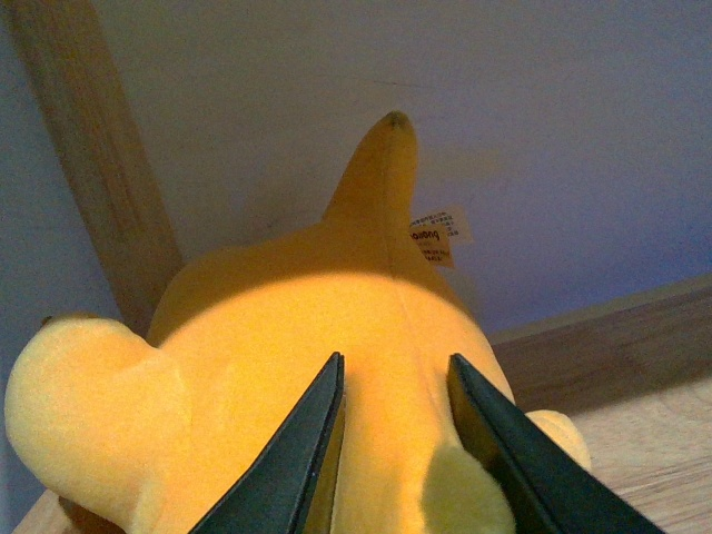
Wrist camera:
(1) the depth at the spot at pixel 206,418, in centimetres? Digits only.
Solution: 11.0
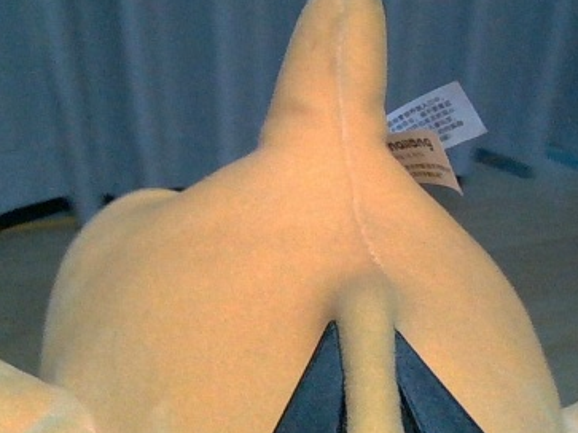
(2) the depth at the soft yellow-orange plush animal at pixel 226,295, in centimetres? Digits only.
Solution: 12.7
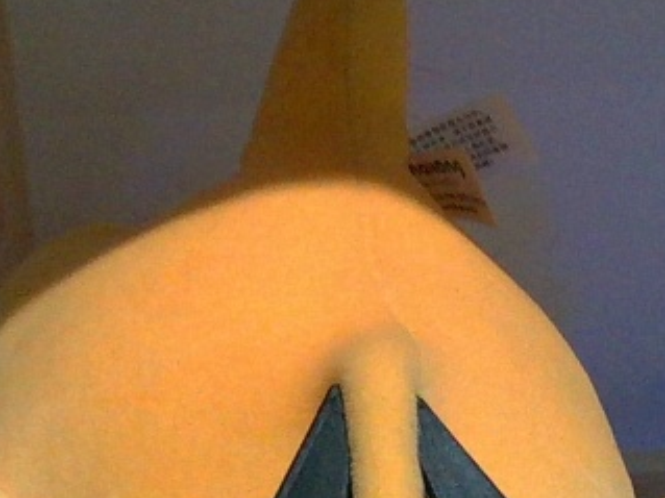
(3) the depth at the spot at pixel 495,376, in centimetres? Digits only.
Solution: 12.1
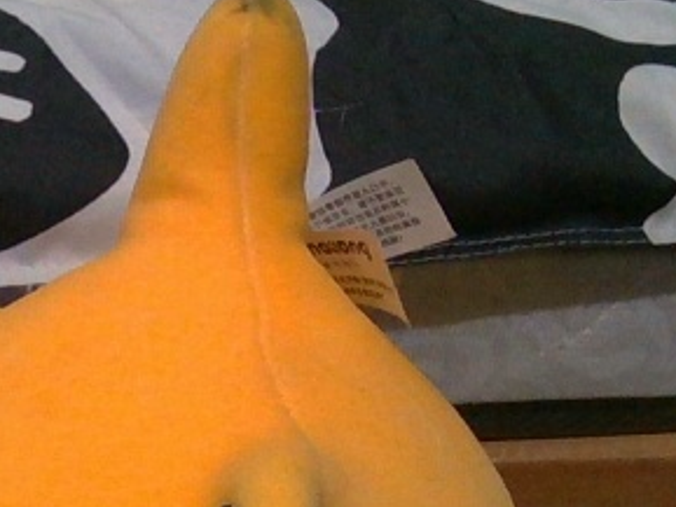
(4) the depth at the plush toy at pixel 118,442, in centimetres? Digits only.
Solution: 11.1
